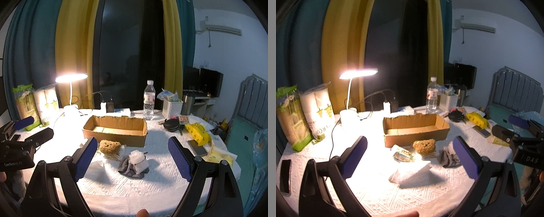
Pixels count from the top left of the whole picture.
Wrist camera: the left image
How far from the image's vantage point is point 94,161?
264 millimetres

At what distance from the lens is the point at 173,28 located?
792 millimetres

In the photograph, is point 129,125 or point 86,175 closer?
point 86,175

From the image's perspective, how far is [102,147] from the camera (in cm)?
31.6

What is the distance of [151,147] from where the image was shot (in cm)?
39.7

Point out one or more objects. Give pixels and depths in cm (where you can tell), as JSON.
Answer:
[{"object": "open cardboard box", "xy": [115, 131]}, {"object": "yellow pack", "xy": [198, 133], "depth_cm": 39.3}, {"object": "brown loofah sponge", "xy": [109, 146], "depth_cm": 31.9}, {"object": "black case", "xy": [171, 126], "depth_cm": 47.6}, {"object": "water bottle", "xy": [149, 101]}, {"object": "white basket", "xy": [172, 106], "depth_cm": 56.9}]

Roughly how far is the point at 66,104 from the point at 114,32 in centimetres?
79.9

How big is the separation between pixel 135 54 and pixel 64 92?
0.78 m

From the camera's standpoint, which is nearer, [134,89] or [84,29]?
[84,29]

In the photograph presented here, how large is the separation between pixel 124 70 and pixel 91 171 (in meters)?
0.94

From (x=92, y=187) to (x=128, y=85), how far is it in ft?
3.25

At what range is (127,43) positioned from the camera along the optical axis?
0.90 m

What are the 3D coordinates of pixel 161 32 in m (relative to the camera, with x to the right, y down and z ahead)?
(0.348, -0.927, 0.945)

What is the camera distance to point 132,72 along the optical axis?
3.431ft

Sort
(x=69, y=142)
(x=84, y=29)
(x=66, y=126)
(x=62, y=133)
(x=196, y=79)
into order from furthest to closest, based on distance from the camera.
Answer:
(x=196, y=79)
(x=84, y=29)
(x=66, y=126)
(x=62, y=133)
(x=69, y=142)

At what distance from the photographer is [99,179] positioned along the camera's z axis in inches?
9.91

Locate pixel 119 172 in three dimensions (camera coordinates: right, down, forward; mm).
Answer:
(-41, 200, 281)

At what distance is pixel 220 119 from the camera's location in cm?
150.8
